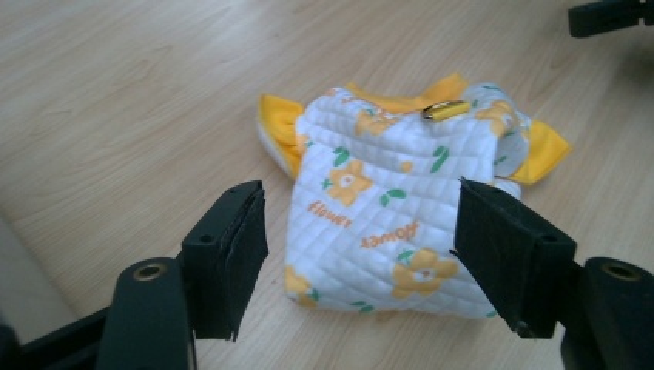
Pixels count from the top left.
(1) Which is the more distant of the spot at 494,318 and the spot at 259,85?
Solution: the spot at 259,85
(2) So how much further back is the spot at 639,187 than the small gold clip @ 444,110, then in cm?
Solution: 6.8 centimeters
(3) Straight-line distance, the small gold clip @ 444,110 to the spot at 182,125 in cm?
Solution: 19.1 centimeters
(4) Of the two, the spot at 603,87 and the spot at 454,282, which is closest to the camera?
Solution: the spot at 454,282
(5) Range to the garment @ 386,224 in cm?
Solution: 17.0 centimeters
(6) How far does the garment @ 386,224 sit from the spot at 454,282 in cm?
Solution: 4.2 centimeters
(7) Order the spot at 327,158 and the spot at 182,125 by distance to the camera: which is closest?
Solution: the spot at 327,158
